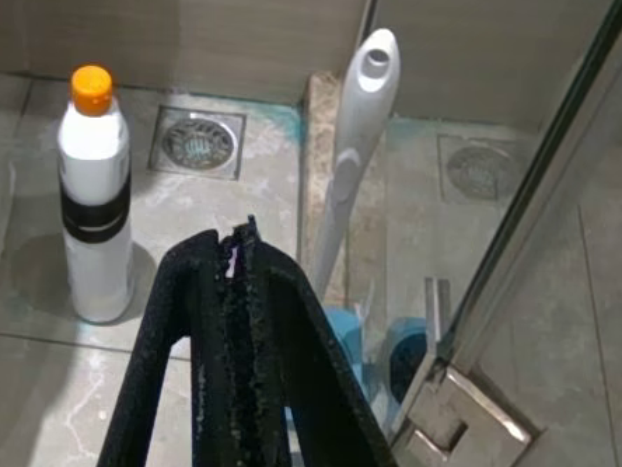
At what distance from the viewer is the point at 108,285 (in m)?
0.806

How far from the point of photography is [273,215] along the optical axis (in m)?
0.960

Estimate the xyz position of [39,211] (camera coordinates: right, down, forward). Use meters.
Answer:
(-0.290, -0.026, 0.925)

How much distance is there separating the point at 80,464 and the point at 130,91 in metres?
0.460

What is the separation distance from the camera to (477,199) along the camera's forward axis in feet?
1.500

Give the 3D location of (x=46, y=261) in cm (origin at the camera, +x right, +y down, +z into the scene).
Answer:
(-27.2, 2.6, 88.9)

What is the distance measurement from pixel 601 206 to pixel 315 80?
68.0 cm

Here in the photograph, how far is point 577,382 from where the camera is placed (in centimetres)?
42.7

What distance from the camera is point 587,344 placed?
412 millimetres

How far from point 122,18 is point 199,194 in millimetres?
206

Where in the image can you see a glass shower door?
[583,124]

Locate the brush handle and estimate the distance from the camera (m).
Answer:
[359, 138], 0.488 m

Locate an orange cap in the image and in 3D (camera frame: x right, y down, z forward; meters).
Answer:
(93, 90), at (-0.167, -0.109, 0.670)

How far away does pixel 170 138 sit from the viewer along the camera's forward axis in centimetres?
100.0

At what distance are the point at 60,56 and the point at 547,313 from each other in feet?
2.436

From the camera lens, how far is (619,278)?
1.270ft

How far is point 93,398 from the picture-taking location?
800 mm

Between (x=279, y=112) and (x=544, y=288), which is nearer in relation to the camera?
(x=544, y=288)
